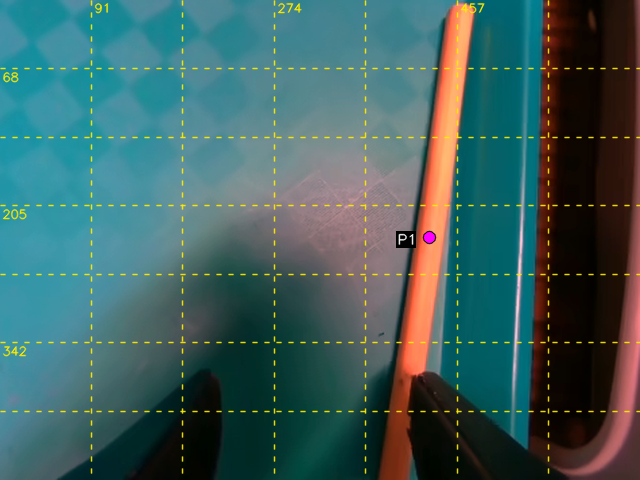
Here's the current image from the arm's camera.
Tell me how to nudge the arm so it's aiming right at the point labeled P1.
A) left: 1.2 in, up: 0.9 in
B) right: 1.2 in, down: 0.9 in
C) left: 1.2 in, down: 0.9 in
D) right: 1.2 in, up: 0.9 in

D

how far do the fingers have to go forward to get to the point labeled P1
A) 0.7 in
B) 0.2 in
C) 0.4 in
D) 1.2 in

D

